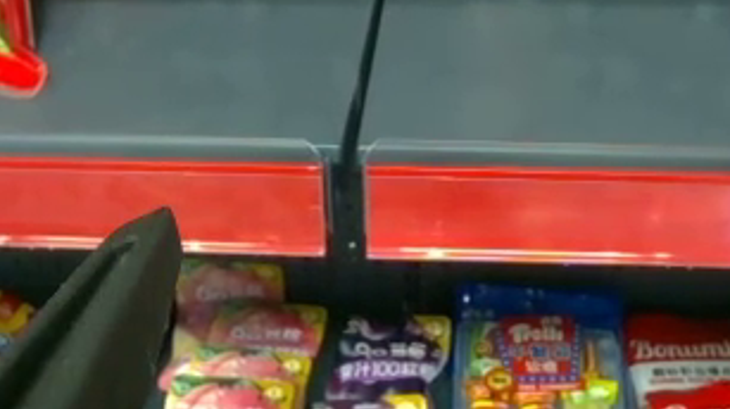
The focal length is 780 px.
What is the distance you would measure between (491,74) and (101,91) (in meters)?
0.184

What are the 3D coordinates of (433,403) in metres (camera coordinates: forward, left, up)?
(0.694, -0.065, -0.181)

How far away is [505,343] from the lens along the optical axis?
701 mm

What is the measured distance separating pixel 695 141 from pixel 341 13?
0.673 feet

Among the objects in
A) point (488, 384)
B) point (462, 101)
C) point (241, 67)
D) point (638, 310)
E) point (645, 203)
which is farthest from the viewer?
point (638, 310)

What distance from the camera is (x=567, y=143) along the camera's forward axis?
1.057ft

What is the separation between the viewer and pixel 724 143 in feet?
1.034

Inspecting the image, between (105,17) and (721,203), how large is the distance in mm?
332

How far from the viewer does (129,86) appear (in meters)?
0.387

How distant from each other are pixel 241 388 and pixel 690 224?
0.474 m

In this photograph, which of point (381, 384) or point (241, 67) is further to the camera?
point (381, 384)

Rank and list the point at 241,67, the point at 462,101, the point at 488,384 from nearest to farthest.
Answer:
1. the point at 462,101
2. the point at 241,67
3. the point at 488,384

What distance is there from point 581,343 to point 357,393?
0.210m

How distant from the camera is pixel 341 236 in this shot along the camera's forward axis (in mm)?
340

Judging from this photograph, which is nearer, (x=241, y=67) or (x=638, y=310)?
(x=241, y=67)

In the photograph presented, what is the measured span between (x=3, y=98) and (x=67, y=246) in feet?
0.269

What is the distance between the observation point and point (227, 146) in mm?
340

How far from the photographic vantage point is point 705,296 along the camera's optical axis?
744 mm

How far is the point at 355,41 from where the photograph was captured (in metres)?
0.411

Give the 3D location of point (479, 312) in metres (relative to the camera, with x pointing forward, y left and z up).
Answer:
(0.732, -0.112, -0.104)

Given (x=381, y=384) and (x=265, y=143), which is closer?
(x=265, y=143)

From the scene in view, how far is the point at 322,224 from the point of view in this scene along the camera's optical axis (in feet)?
1.094

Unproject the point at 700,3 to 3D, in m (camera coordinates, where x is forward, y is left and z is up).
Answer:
(0.423, -0.184, 0.109)
